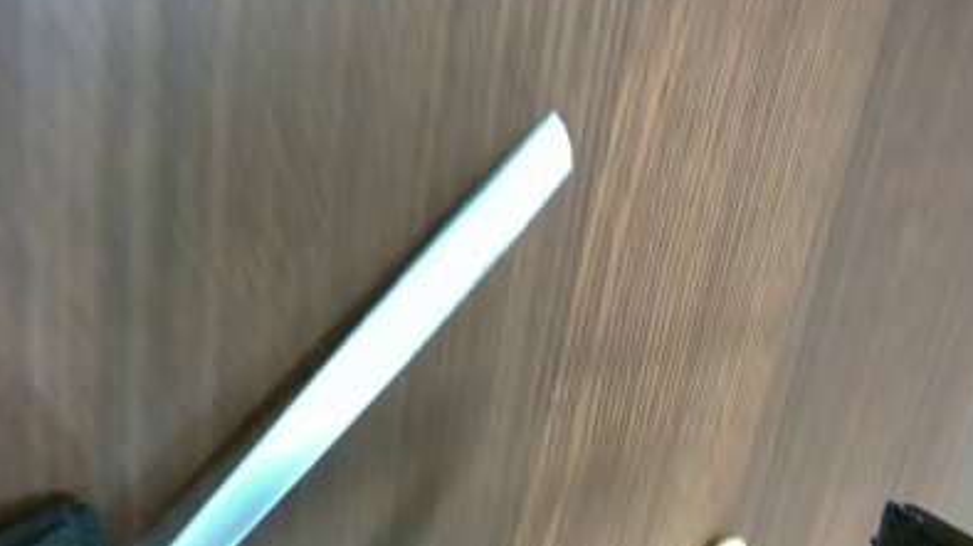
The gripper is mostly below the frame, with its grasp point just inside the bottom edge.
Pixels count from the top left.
- Is the long thin white plastic utensil near (425,295) at a distance of less than 0.79 inches from the tips of the gripper fingers? Return a boolean.
- false
